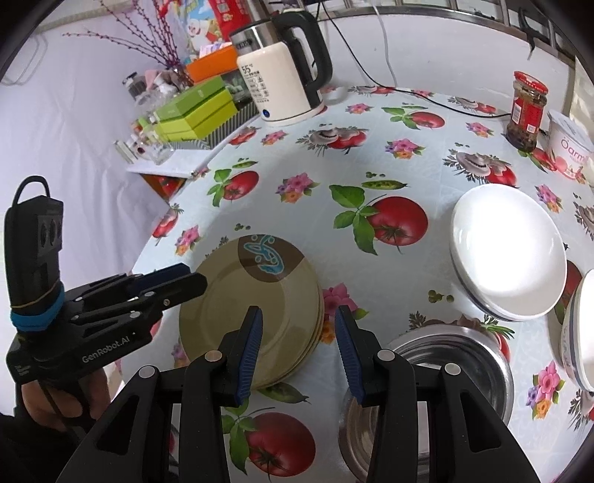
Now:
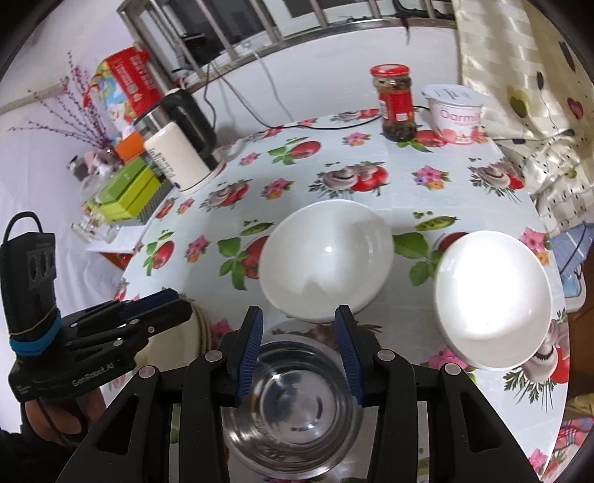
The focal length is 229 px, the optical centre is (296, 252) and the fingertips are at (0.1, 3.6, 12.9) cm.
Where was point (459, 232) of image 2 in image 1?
[570, 261]
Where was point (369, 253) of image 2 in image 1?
[549, 254]
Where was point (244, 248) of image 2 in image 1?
[370, 203]
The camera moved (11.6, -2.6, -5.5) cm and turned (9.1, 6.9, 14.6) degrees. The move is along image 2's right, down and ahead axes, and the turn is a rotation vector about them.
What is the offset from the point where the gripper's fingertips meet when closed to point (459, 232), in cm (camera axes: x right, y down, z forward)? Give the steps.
Same point in image 1: (570, 261)
Lens distortion: too large to triangulate
Depth by eye ~ 21.0 cm
Right of the camera ~ 18.5 cm
Down from the camera ~ -2.3 cm
Offset = (right, down, depth) - fingertips = (18.5, -2.3, 21.0) - (0.1, 3.6, 12.9) = (18.4, -5.9, 8.1) cm
Would the fingertips close on that exact spot? no
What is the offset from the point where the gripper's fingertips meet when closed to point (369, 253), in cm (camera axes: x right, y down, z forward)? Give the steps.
Same point in image 1: (549, 254)
Lens distortion: too large to triangulate
Depth by eye ~ 17.1 cm
Right of the camera ~ 5.7 cm
Down from the camera ~ 0.1 cm
Offset = (right, down, depth) - fingertips = (5.7, 0.1, 17.1) - (0.1, 3.6, 12.9) = (5.6, -3.5, 4.2) cm
Would the fingertips close on that exact spot? no
